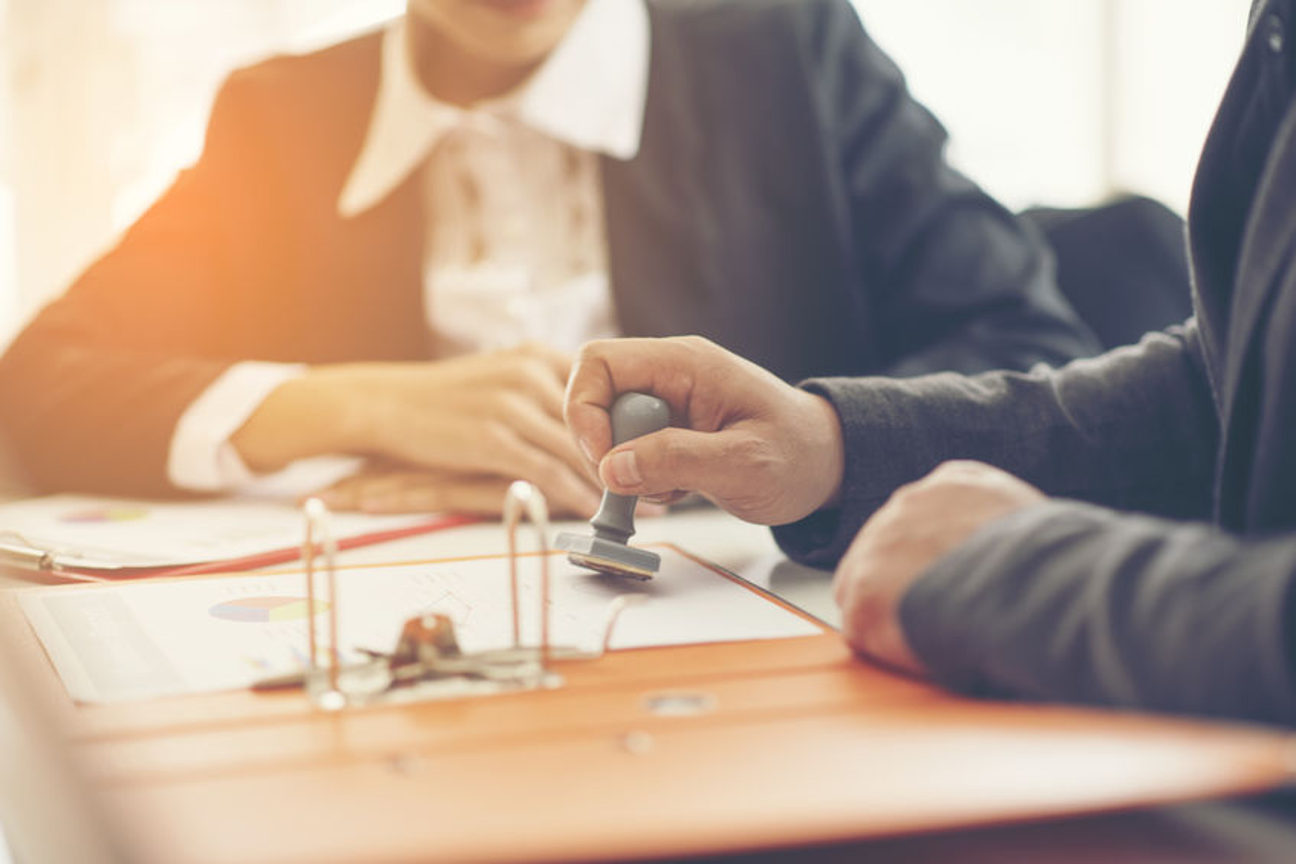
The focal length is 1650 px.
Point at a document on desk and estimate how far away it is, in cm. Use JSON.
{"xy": [369, 620], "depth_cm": 59.1}
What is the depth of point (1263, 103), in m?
0.600
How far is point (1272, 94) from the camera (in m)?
0.595
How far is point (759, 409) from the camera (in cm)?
67.9
